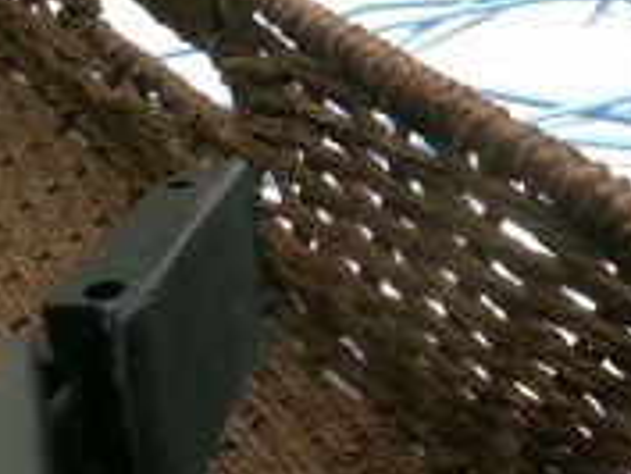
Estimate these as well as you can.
<question>Of the spot at x=90, y=130 and the spot at x=105, y=297, which one is farther from the camera?</question>
<answer>the spot at x=90, y=130</answer>
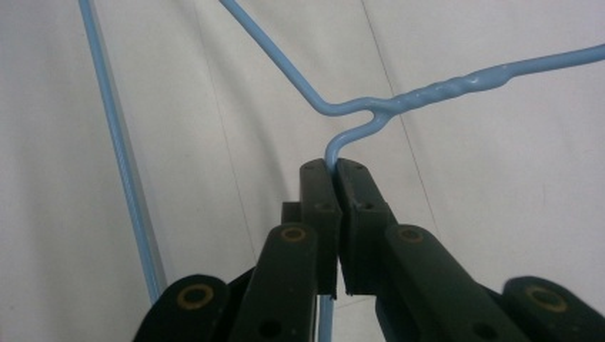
<question>Of the spot at x=455, y=59 and the spot at x=177, y=178, which one is farther from the camera?</question>
<answer>the spot at x=455, y=59</answer>
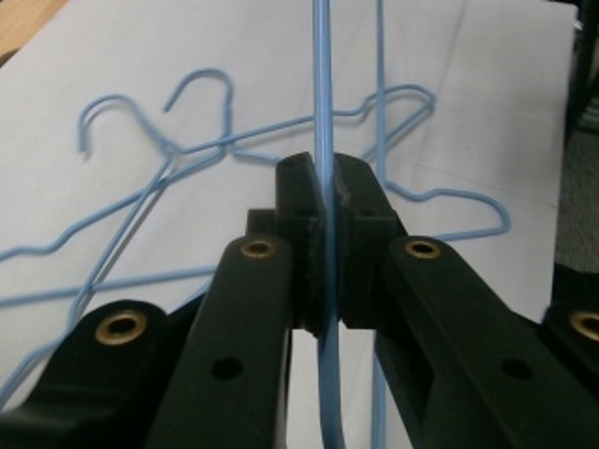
<question>Of the spot at x=350, y=264 and the spot at x=163, y=281, which one is farther from the camera?</question>
<answer>the spot at x=163, y=281</answer>
